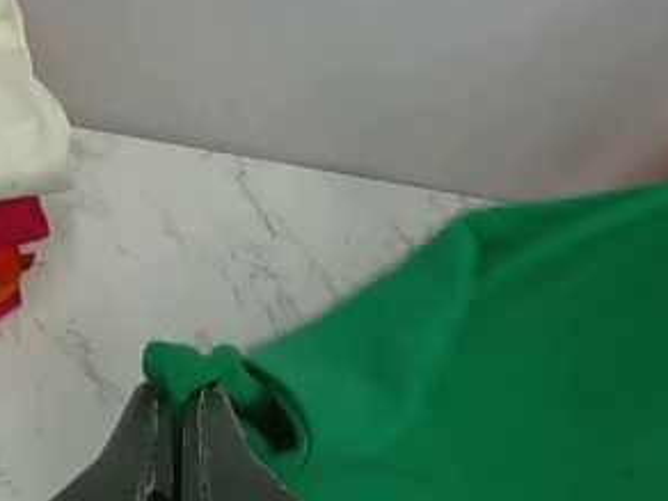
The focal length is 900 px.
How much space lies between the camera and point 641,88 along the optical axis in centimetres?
91.8

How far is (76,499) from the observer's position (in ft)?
0.293

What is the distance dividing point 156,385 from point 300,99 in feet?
2.448

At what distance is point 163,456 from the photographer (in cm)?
10.5

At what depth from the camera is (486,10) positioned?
0.816 m

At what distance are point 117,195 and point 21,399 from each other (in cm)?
23.3

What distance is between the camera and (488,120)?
3.027 ft

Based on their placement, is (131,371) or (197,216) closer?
(131,371)

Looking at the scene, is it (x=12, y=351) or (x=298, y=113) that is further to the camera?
(x=298, y=113)

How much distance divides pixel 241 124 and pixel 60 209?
0.204 m

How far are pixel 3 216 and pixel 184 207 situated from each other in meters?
0.258

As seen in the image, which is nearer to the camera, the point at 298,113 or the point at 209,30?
the point at 209,30

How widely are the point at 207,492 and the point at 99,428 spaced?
59.4 centimetres

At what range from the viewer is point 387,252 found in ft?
2.944

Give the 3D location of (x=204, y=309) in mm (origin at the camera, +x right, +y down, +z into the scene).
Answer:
(-112, 51, 764)

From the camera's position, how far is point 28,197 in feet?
1.965

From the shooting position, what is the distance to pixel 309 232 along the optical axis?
2.859ft

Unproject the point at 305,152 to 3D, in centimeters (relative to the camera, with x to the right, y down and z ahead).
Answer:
(-3.1, -9.9, 91.9)

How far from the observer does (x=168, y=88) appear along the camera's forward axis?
2.714ft

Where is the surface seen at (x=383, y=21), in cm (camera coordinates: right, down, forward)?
(4.0, -20.0, 80.9)

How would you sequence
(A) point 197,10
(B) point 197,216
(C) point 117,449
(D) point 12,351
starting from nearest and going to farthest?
1. (C) point 117,449
2. (D) point 12,351
3. (A) point 197,10
4. (B) point 197,216

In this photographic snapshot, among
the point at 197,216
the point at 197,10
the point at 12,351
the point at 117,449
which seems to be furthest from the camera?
the point at 197,216

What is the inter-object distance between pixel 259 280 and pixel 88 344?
179mm
